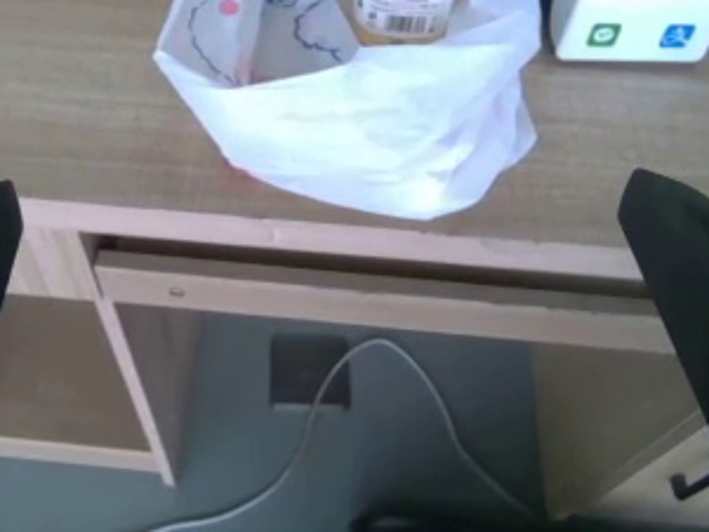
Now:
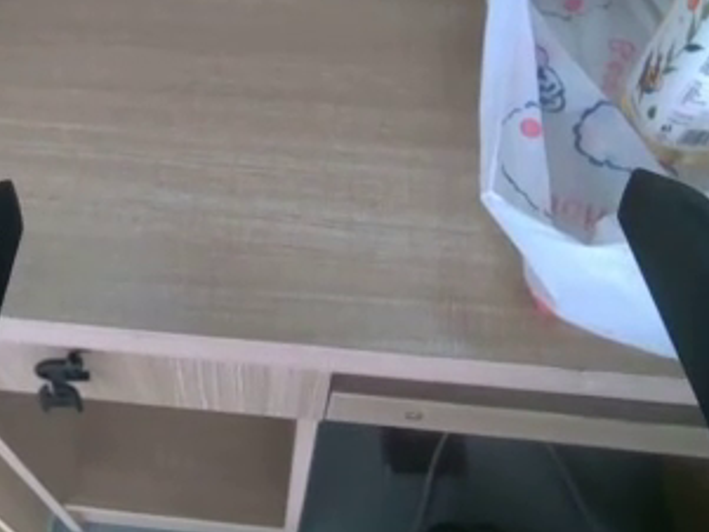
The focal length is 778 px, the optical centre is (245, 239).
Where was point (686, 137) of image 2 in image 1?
[391, 24]
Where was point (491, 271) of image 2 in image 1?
[201, 139]
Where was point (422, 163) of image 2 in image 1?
hidden
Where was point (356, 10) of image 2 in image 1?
out of view
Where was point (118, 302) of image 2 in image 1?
out of view
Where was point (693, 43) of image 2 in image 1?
out of view
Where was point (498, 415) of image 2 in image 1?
[249, 288]
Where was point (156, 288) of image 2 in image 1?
out of view
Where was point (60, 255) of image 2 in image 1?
out of view
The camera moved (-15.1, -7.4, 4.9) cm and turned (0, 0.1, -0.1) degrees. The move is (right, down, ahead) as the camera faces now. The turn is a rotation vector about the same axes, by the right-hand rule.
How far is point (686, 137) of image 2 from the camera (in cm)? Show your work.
Match in image 1: (391, 24)
Lens distortion: small
Without the rotation = (391, 24) rotated by (0, -0.1, 0.1) degrees = (390, 24)
Disparity in x = 390 - 686 = -296 px
Pixels from centre = 390 - 245 = 145 px
Depth = (focal length * move right - pixels from centre * move ahead) / disparity = (778 * (-15.1) - 145 * 4.9) / (-296) = (-11747.8 - 710.5) / (-296) = -12458.3 / (-296) = 42.1 cm
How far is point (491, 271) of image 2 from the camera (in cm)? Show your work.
Match in image 1: (201, 139)
Lens distortion: small
Without the rotation = (201, 139) rotated by (0, -0.1, 0.1) degrees = (200, 139)
Disparity in x = 200 - 491 = -291 px
Pixels from centre = 200 - 245 = -45 px
Depth = (focal length * move right - pixels from centre * move ahead) / disparity = (778 * (-15.1) - (-45) * 4.9) / (-291) = (-11747.8 - (-220.5)) / (-291) = -11527.3 / (-291) = 39.6 cm
